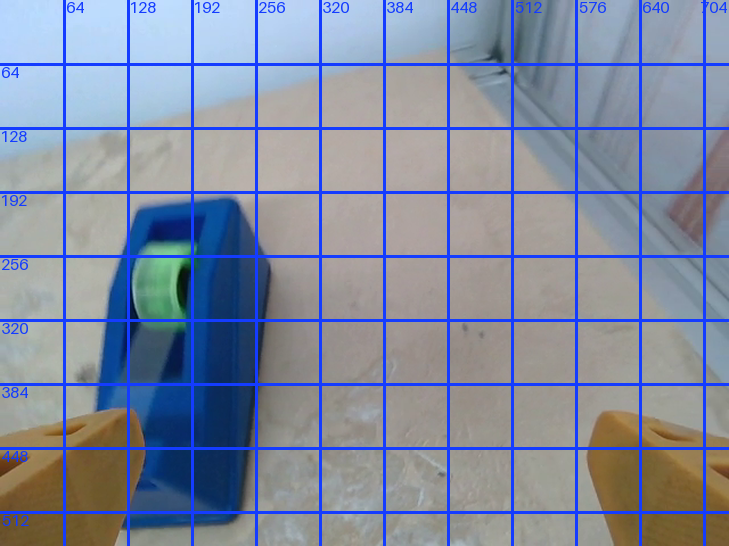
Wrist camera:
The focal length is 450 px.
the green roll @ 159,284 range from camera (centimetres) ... 19.9
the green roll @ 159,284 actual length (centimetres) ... 4.2
